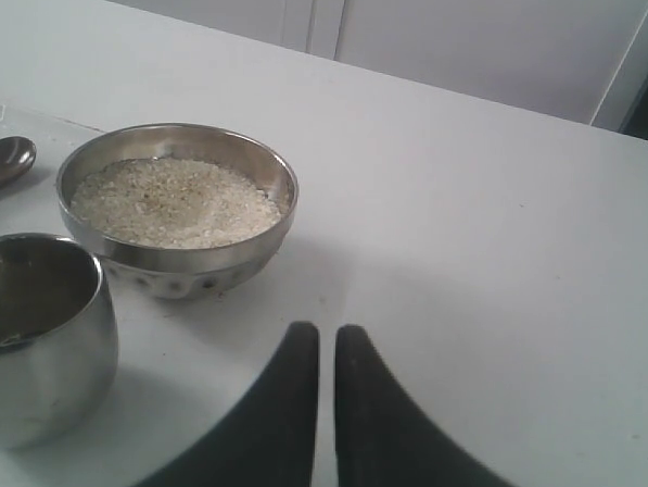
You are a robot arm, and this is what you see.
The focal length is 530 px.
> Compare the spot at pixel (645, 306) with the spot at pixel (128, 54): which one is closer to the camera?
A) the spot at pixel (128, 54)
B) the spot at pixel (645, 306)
B
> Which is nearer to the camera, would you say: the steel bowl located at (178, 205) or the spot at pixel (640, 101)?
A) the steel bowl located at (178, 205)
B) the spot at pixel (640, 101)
A
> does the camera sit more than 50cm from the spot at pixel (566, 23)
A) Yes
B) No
A
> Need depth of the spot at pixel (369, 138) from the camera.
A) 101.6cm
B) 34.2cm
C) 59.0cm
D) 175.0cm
C
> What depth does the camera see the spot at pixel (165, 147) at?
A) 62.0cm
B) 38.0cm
B
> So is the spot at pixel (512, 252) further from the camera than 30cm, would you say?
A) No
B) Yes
B
